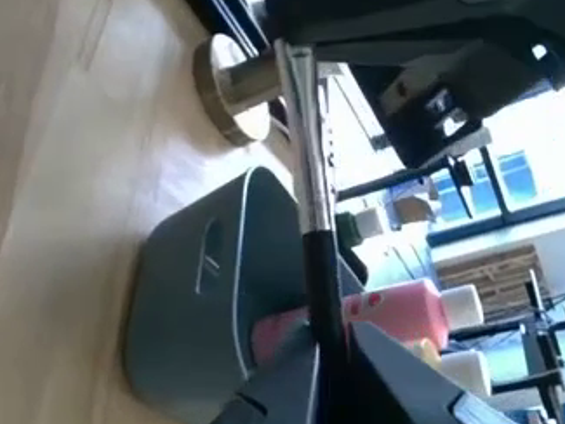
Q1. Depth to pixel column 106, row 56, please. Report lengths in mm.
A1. Its depth is about 367 mm.

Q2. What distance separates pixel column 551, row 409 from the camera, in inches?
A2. Close to 121.9 in.

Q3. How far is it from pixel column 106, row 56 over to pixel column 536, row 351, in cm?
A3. That's roughly 322.7 cm.

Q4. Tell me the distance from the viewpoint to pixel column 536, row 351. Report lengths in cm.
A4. Around 307.2 cm.

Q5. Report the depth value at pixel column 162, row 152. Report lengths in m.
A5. Depth: 0.392 m.

